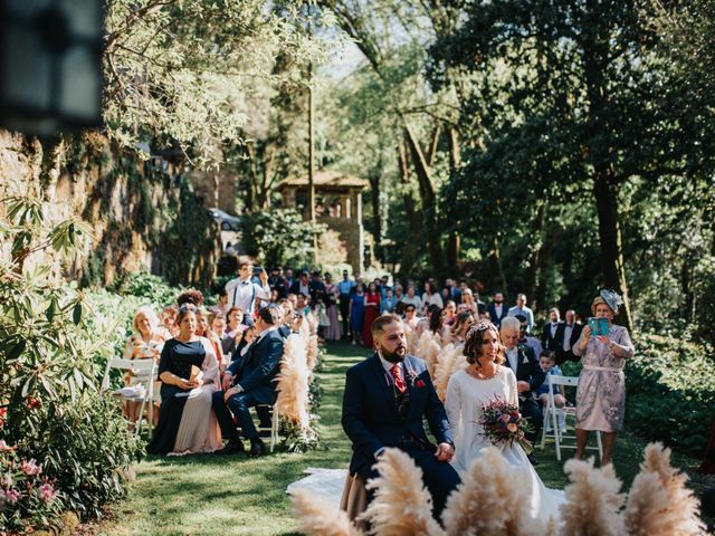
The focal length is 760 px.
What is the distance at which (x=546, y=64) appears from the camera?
60.7 ft

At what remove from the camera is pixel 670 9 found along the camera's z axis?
15.3 meters

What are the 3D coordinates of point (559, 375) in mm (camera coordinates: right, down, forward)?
(2757, 1474, 10336)

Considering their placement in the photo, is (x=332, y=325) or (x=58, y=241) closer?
(x=58, y=241)

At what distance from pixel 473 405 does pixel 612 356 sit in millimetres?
3254

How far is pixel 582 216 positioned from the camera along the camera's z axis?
26234 mm

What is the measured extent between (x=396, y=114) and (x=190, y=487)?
77.8 feet

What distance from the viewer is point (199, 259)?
28.3 metres

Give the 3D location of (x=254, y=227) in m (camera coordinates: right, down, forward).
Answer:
(-4.76, -1.88, 34.81)

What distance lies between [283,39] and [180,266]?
45.2 ft

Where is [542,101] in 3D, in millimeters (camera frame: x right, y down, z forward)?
(4551, -4111, 18609)

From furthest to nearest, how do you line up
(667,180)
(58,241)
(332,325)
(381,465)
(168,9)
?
(332,325)
(667,180)
(168,9)
(58,241)
(381,465)

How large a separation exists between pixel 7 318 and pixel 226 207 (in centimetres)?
5139

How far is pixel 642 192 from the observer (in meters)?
21.4

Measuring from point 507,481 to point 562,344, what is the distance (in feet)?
49.6

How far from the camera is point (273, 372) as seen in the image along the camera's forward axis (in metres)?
9.86

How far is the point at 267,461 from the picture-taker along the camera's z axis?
29.7 ft

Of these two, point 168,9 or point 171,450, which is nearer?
point 171,450

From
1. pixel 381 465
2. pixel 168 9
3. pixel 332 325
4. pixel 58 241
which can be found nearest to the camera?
pixel 381 465

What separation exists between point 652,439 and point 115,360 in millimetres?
7658

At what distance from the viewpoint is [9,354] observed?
17.6 ft

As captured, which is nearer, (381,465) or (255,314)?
(381,465)

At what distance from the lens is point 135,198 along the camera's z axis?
2067cm
